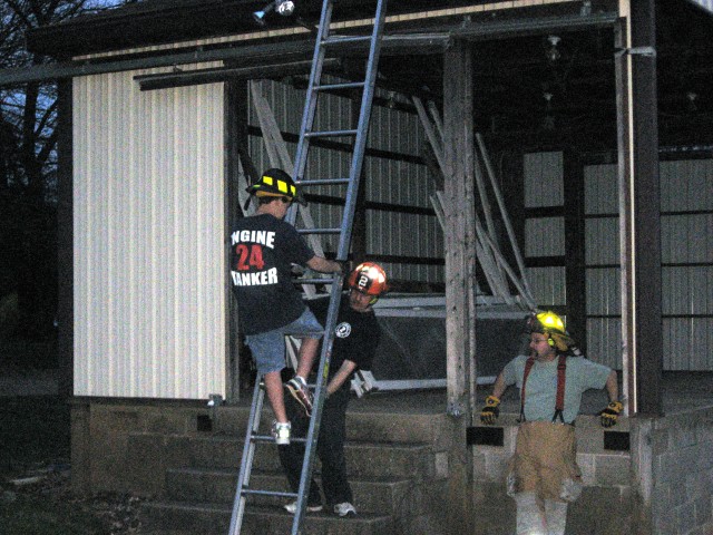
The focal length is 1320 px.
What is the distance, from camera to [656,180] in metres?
9.92

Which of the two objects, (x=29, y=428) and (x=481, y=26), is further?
(x=29, y=428)

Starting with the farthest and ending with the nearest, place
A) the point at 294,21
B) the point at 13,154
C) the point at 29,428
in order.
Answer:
the point at 13,154
the point at 29,428
the point at 294,21

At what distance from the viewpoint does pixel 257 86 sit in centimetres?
1295

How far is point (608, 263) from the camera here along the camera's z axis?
16.6 m

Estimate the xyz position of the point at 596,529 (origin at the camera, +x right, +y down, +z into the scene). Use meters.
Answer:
(1.85, 2.02, 10.15)

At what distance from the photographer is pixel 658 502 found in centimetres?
1016

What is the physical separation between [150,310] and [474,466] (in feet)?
11.4

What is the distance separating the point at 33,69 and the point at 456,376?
5.22 meters

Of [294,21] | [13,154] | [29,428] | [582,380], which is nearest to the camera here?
[582,380]

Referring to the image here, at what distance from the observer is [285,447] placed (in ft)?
29.7

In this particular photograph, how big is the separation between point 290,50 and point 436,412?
11.0 feet

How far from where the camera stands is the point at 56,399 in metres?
22.1

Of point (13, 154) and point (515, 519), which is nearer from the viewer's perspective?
point (515, 519)

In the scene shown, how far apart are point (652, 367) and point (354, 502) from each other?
2456 mm

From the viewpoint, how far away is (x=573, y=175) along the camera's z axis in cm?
1672

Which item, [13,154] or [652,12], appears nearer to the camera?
[652,12]

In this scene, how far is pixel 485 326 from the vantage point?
46.5 feet

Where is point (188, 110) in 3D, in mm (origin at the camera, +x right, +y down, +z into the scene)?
(-1531, -1429, 12023)

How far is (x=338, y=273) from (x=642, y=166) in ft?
8.86

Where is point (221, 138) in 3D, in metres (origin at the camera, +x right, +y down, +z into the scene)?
(-1.22, -1.16, 11.82)

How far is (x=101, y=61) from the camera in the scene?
12719mm

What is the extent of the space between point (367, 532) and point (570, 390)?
174 cm
